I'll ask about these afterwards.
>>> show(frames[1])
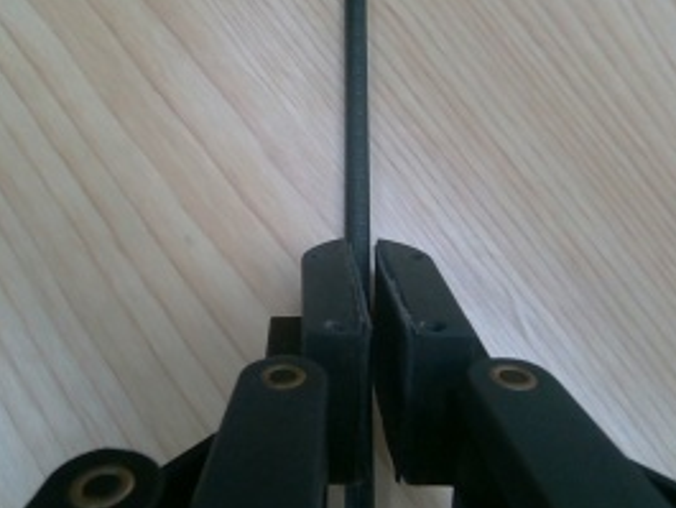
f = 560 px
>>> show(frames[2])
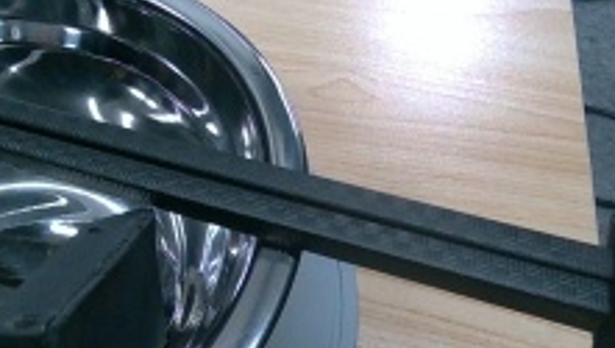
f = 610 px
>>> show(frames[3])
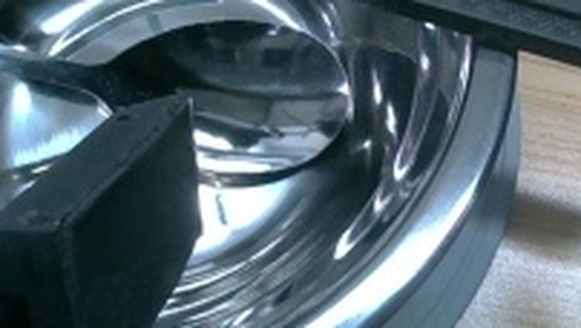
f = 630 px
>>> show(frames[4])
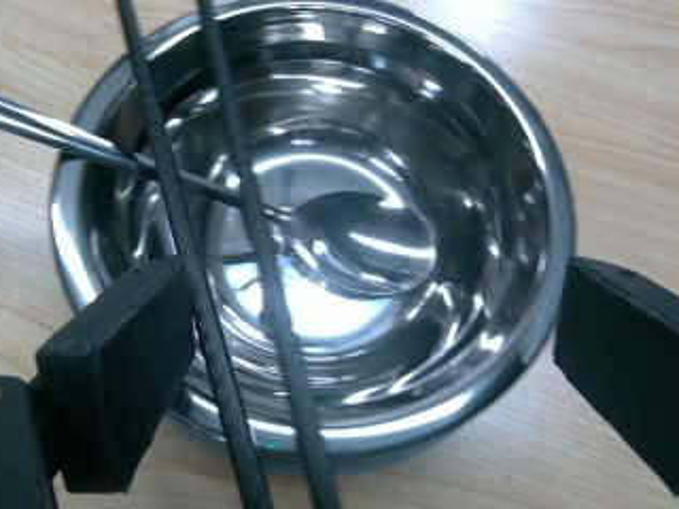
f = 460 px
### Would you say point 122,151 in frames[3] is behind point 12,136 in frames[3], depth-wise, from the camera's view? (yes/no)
no

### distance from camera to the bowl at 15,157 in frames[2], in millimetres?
94 mm

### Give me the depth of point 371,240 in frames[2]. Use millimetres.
82 mm

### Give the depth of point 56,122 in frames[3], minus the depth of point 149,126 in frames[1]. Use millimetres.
23 mm

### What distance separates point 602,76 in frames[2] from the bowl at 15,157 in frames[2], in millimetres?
1297 mm

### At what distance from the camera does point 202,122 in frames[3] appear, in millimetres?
131 mm

